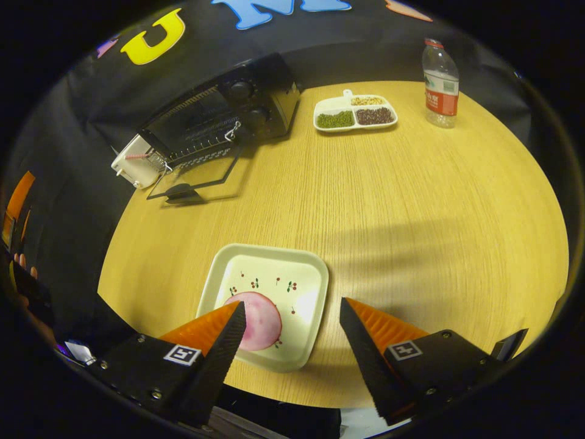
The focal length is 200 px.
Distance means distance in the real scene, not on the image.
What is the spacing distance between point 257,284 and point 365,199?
0.558ft

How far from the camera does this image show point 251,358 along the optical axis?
0.151m

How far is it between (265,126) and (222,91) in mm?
111

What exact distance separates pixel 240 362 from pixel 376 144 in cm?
38.4

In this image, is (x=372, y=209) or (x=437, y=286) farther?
(x=372, y=209)

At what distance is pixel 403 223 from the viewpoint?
192 millimetres

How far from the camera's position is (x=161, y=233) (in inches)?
13.00

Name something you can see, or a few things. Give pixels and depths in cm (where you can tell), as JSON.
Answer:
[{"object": "black electric oven", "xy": [226, 116], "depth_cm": 40.6}, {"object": "plate", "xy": [273, 299], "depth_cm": 18.8}, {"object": "wooden table", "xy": [415, 201], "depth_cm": 19.9}, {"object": "water bottle", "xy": [440, 82]}]

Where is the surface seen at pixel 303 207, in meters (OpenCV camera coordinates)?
(0.014, -0.018, 0.248)

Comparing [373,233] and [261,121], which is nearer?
[373,233]

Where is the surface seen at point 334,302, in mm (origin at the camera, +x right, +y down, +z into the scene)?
(42, 92, 174)

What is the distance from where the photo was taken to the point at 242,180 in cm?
31.9

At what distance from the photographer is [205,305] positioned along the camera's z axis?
0.630 ft

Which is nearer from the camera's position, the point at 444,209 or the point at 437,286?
the point at 437,286

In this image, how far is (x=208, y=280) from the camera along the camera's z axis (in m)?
0.205

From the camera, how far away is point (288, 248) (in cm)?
22.3

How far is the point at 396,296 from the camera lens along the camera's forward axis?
15.6 cm

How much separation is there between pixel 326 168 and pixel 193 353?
0.909 feet
